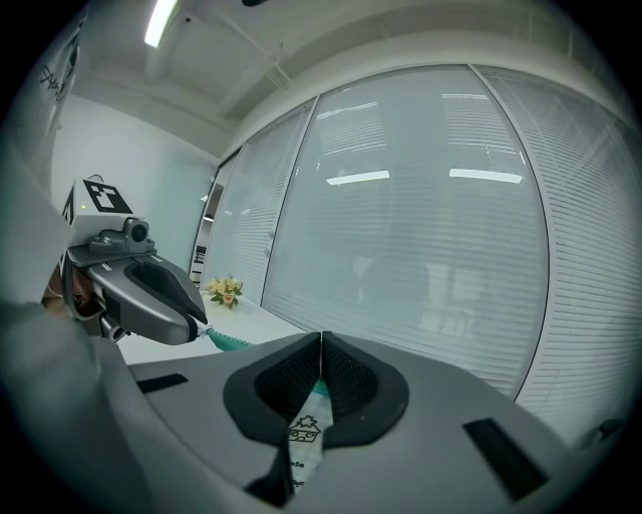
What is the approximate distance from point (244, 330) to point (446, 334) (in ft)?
2.02

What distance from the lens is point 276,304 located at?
684mm

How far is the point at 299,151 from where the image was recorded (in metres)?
0.80

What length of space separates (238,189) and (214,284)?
994mm

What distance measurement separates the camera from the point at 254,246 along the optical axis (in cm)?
84.8

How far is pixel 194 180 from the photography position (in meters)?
1.68

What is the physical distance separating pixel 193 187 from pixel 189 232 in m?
0.67

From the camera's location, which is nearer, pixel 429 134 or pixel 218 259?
pixel 429 134

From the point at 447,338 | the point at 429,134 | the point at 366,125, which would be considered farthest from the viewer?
the point at 366,125

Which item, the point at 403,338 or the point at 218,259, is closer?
the point at 403,338

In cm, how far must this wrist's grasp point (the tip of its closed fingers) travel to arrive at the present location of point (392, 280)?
40.3

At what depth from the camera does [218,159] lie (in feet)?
6.18

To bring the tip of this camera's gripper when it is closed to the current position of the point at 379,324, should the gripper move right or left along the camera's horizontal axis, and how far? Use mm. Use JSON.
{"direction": "right", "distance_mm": 186}

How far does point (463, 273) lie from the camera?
1.083 feet

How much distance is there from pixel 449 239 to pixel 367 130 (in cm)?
60.8

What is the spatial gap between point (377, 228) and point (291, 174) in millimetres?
599

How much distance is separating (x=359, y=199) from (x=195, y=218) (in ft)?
7.80

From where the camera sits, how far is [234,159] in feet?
5.58

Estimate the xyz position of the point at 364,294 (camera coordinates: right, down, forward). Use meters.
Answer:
(0.138, 0.123, 0.482)

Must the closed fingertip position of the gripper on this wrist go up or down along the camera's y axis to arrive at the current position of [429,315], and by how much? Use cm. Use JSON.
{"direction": "down", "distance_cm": 11.4}

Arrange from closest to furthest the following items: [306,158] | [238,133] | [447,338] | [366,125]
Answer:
[447,338] → [366,125] → [306,158] → [238,133]

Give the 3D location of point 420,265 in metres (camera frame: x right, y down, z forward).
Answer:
(0.290, 0.024, 0.403)

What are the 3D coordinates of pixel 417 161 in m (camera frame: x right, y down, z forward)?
(0.343, -0.347, 0.439)

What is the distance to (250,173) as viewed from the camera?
1.11 m

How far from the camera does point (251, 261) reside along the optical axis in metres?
0.84

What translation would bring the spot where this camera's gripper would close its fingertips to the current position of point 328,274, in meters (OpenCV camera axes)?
(0.029, 0.012, 0.460)

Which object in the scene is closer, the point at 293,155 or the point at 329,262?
the point at 329,262
